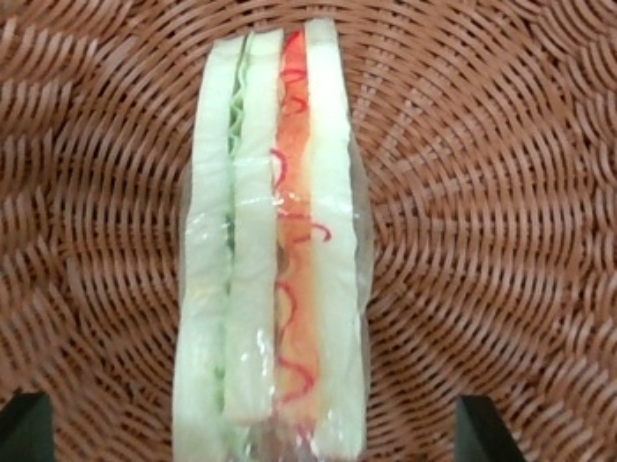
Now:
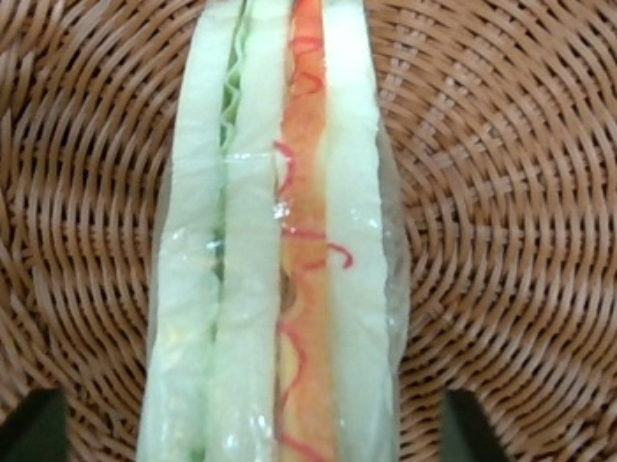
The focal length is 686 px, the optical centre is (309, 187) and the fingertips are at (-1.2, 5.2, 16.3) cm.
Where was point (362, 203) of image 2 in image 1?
[337, 194]
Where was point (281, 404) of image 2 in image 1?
[279, 336]
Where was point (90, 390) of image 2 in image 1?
[114, 363]
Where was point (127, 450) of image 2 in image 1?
[145, 413]
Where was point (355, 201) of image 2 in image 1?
[332, 192]
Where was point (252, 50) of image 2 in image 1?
[252, 79]
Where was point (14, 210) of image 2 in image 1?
[53, 212]
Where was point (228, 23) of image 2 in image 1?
[232, 59]
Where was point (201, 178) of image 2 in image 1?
[215, 177]
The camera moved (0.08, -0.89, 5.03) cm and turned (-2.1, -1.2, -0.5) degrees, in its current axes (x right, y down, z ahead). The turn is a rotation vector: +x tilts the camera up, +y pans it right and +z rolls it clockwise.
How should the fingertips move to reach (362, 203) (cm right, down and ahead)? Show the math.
Match in image 1: (337, 194)
Lens distortion: small
Without the rotation = (337, 194) rotated by (2.1, 1.2, 0.5) degrees = (351, 169)
Shift in y = 169 − 203 = -34 px
Pixels from centre = 169 − 187 = -18 px
Depth = (focal length × move down − pixels from centre × move ahead) / shift = (686 × (-0.89) − (-18) × 5.03) / (-34) = (-610.54 − (-90.54)) / (-34) = -520 / (-34) = 15.3 cm
Right of the camera = (x − centre x) × depth / focal length = (362 − 309) × 15.3 / 686 = 1.2 cm
Down from the camera = (y − centre y) × depth / focal length = (203 − 187) × 15.3 / 686 = 0.4 cm
From the fingertips = (right, down, depth) − fingertips = (1.2, 0.4, 15.3) − (-1.2, 5.2, 16.3) = (2.4, -4.8, -1.0) cm
Would the fingertips close on that exact spot? no
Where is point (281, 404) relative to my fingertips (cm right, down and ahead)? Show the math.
Match in image 1: (279, 336)
Lens distortion: small
Without the rotation = (279, 336) rotated by (2.1, 1.2, 0.5) degrees = (292, 310)
Shift in y = 310 − 404 = -94 px
Pixels from centre = 310 − 187 = 123 px
Depth = (focal length × move down − pixels from centre × move ahead) / shift = (686 × (-0.89) − 123 × 5.03) / (-94) = (-610.54 − 618.69) / (-94) = -1229.23 / (-94) = 13.1 cm
Right of the camera = (x − centre x) × depth / focal length = (281 − 309) × 13.1 / 686 = -0.5 cm
Down from the camera = (y − centre y) × depth / focal length = (404 − 187) × 13.1 / 686 = 4.1 cm
From the fingertips = (right, down, depth) − fingertips = (-0.5, 4.1, 13.1) − (-1.2, 5.2, 16.3) = (0.7, -1.1, -3.2) cm
Would the fingertips close on that exact spot? maybe
